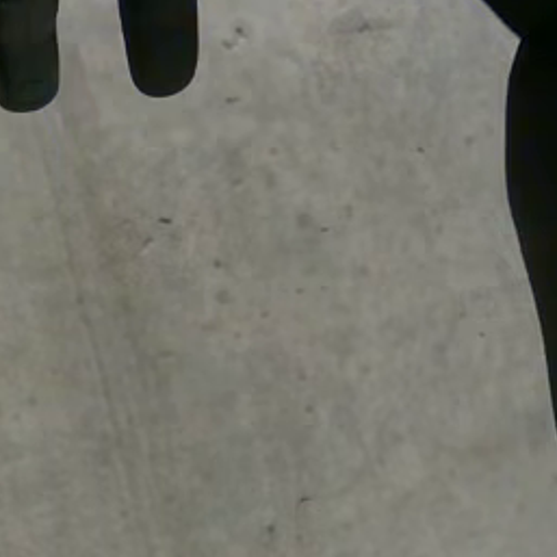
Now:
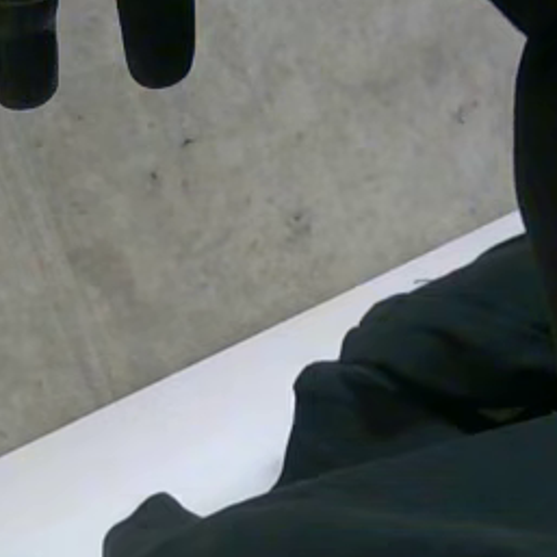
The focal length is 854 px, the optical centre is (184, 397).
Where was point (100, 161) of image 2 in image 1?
[224, 516]
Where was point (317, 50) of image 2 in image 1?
[428, 419]
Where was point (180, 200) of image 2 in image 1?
[293, 552]
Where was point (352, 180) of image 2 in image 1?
[455, 537]
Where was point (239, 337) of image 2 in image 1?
out of view
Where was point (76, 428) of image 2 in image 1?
out of view
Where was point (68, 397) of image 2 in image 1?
out of view
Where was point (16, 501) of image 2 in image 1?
out of view
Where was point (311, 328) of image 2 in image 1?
out of view
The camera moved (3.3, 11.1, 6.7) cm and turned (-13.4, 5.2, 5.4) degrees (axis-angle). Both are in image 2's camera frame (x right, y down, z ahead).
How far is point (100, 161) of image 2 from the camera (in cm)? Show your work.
Same point in image 1: (224, 516)
Lens distortion: small
Without the rotation = (224, 516) rotated by (13.4, -5.2, -5.4) degrees = (148, 315)
Disparity in y = 315 - 161 = 154 px
Pixels from centre = 315 - 397 = -82 px
Depth = (focal length * move down - pixels from centre * move ahead) / disparity = (854 * 11.1 - (-82) * 6.7) / 154 = (9479.4 - (-549.4)) / 154 = 10028.8 / 154 = 65.1 cm
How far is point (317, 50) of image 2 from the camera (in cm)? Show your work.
Same point in image 1: (428, 419)
Lens distortion: small
Without the rotation = (428, 419) rotated by (13.4, -5.2, -5.4) degrees = (342, 199)
Disparity in y = 199 - 50 = 149 px
Pixels from centre = 199 - 397 = -198 px
Depth = (focal length * move down - pixels from centre * move ahead) / disparity = (854 * 11.1 - (-198) * 6.7) / 149 = (9479.4 - (-1326.6)) / 149 = 10806 / 149 = 72.5 cm
